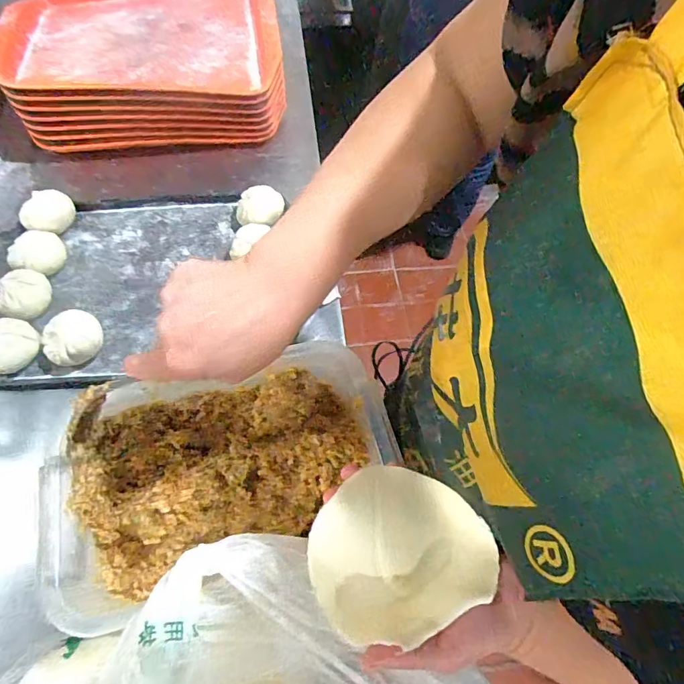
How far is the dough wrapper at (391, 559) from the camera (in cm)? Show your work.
Edge pixels: (306, 557), (499, 557)
True span ≈ 13.7 cm
Span in the image = 499 - 306 = 193 px
Focal length ≈ 450 px
Distance = focal length · true span / span in the image = 450 · 13.7 / 193 = 31.9 cm
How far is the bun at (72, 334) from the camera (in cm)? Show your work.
Edge pixels: (41, 338), (103, 338)
True span ≈ 7.8 cm
Span in the image = 103 - 41 = 62 px
Distance = focal length · true span / span in the image = 450 · 7.8 / 62 = 56.6 cm
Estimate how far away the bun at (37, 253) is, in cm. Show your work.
Edge pixels: (6, 254), (67, 253)
True span ≈ 8.4 cm
Span in the image = √((67 - 6)² + (254 - 253)²) = 61 px
Distance = focal length · true span / span in the image = 450 · 8.4 / 61 = 62.0 cm
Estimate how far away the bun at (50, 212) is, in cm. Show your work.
Edge pixels: (18, 212), (76, 212)
True span ≈ 8.5 cm
Span in the image = 76 - 18 = 58 px
Distance = focal length · true span / span in the image = 450 · 8.5 / 58 = 65.9 cm
